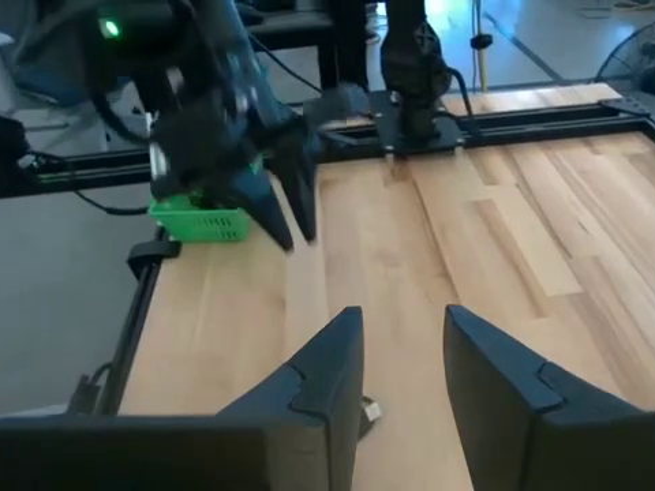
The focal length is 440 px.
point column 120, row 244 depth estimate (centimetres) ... 191.0
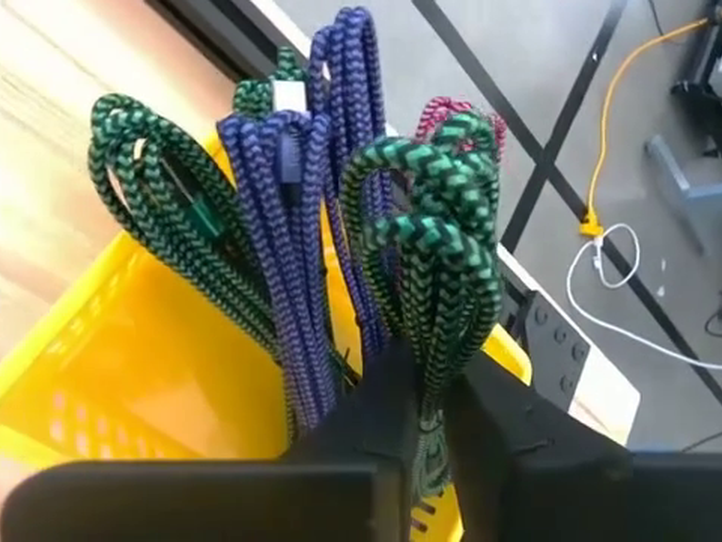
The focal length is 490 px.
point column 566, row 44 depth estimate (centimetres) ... 171.8
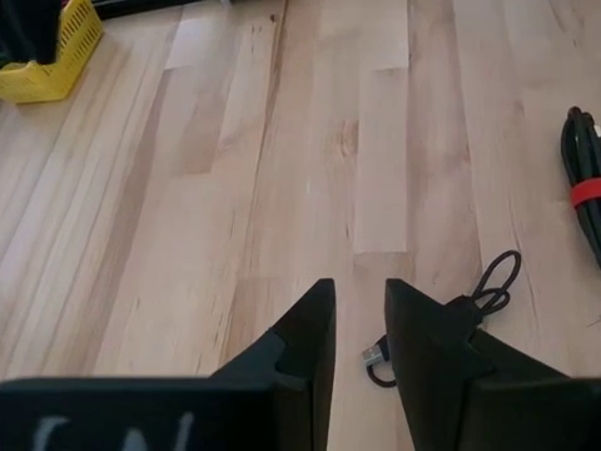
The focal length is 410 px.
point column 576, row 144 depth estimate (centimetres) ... 27.8
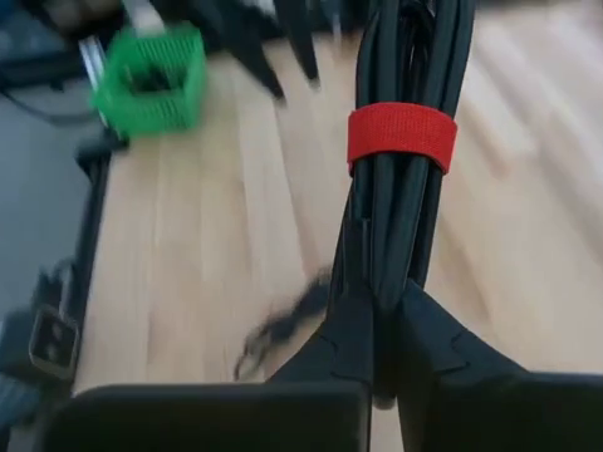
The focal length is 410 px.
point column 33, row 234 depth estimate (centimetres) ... 159.6
